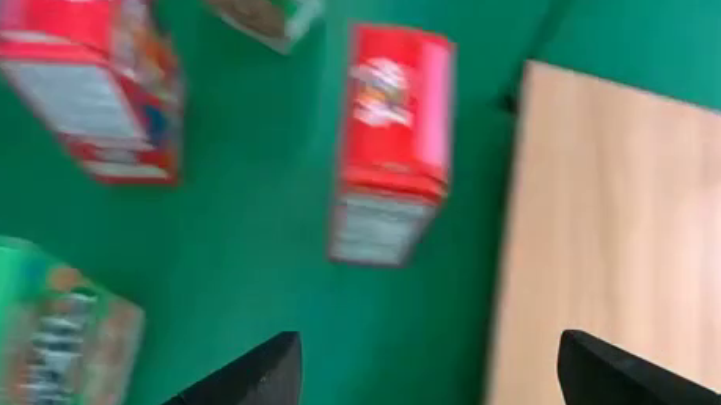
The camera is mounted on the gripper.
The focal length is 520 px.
### Should the TCP slide left or right to align with the green cereal box seen at column 18, row 335?
Left.

### Quick one: fingertip distance to the red box seen at column 74, row 46? In cm, please.
About 18.4 centimetres.

### how far forward must the claw go to be level with the green cereal box seen at column 18, row 335
In cm, please.
About 5.5 centimetres.

